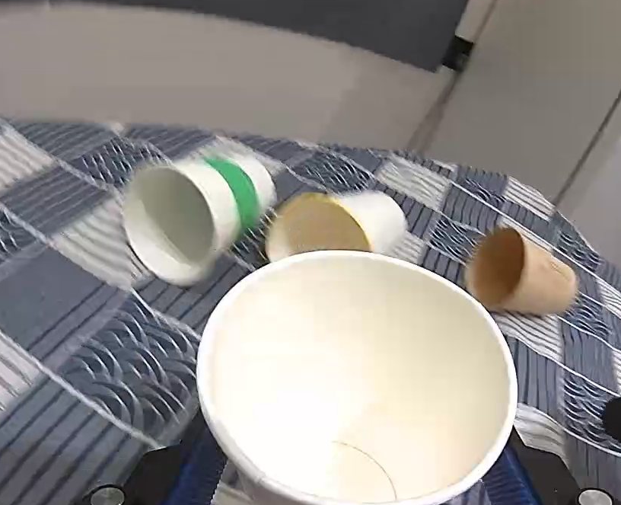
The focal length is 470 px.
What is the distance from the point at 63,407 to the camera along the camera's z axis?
196 millimetres

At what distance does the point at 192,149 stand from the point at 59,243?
0.574 ft

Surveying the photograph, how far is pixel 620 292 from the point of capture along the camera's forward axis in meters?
0.499

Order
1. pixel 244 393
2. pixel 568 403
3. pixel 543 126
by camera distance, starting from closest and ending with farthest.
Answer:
pixel 244 393 → pixel 568 403 → pixel 543 126

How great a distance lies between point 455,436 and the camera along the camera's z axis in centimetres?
11.1

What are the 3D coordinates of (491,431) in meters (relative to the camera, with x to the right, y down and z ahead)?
(0.040, 0.039, 0.093)

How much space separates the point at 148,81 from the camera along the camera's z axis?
0.929 metres

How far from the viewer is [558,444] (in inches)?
10.57

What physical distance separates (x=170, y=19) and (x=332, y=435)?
3.078 ft

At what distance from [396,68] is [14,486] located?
1.126 metres

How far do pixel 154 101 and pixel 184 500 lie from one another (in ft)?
3.336

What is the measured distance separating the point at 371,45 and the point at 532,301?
0.851 metres

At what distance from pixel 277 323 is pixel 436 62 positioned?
3.739 feet

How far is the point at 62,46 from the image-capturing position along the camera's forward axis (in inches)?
31.78

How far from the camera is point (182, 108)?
99.4cm

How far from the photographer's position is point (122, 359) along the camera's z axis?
23.0cm

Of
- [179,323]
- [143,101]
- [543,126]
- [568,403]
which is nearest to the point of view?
[179,323]

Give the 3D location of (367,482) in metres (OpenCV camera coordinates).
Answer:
(0.017, 0.074, 0.138)

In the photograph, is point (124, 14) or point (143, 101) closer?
point (124, 14)

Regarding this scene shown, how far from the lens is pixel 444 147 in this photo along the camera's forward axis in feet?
3.884

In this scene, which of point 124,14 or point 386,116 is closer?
point 124,14

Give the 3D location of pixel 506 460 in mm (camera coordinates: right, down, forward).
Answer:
(42, 44, 87)

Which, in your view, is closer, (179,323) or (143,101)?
(179,323)
